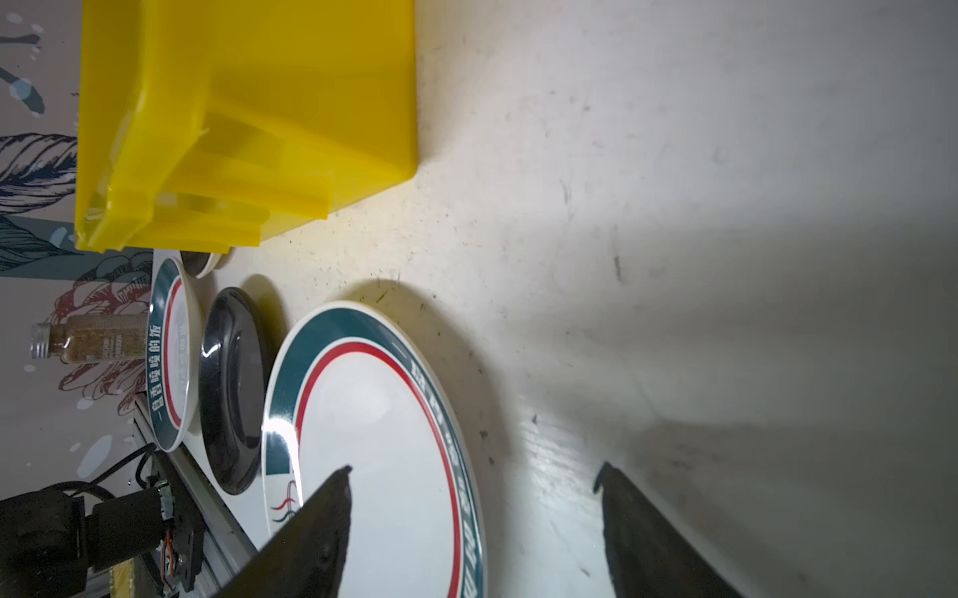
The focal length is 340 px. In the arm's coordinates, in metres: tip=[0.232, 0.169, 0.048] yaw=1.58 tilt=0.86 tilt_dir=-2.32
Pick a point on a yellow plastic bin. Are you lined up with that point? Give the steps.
Yellow plastic bin: pixel (247, 104)
Going straight down, the gripper lands at: (537, 448)
Offset right in the image ≈ -0.045 m
Offset up in the image ≈ 0.101 m
Image right, in the arm's axes = (cos(yaw), sin(yaw)) = (cos(1.58), sin(1.58)) = (-0.009, 1.000)
Image up, in the arm's axes = (-sin(yaw), cos(yaw)) = (-1.000, -0.009)
Move = offset right × image right + offset up × image up = -0.045 × (-0.009, 1.000) + 0.101 × (-1.000, -0.009) = (-0.101, -0.046) m
Goal = tip + move = (0.232, 0.169) + (-0.101, -0.046) = (0.131, 0.123) m
Length of the move = √((-0.101)² + (-0.046)²) = 0.111 m
Lined up (within 0.02 m)? 0.111 ≥ 0.02, so no
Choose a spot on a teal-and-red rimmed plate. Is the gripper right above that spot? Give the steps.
Teal-and-red rimmed plate: pixel (357, 405)
Going straight down, the gripper lands at: (537, 448)
Offset right in the image ≈ -0.107 m
Offset up in the image ≈ 0.001 m
Image right, in the arm's axes = (cos(yaw), sin(yaw)) = (cos(1.58), sin(1.58)) = (-0.009, 1.000)
Image up, in the arm's axes = (-sin(yaw), cos(yaw)) = (-1.000, -0.009)
Move = offset right × image right + offset up × image up = -0.107 × (-0.009, 1.000) + 0.001 × (-1.000, -0.009) = (0.000, -0.107) m
Goal = tip + move = (0.232, 0.169) + (0.000, -0.107) = (0.232, 0.062) m
Length of the move = √(0.000² + (-0.107)²) = 0.107 m
Lined up (within 0.02 m)? 0.107 ≥ 0.02, so no
